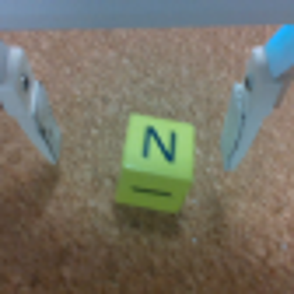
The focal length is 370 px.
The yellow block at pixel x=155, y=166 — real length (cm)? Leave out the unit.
4.7
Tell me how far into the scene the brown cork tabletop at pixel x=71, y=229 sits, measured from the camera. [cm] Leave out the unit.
18.2
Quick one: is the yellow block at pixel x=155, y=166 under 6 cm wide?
Yes.
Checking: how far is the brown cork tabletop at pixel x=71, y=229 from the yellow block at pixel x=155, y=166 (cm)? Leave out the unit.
5.5
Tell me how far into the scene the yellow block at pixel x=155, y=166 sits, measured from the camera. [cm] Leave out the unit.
16.6
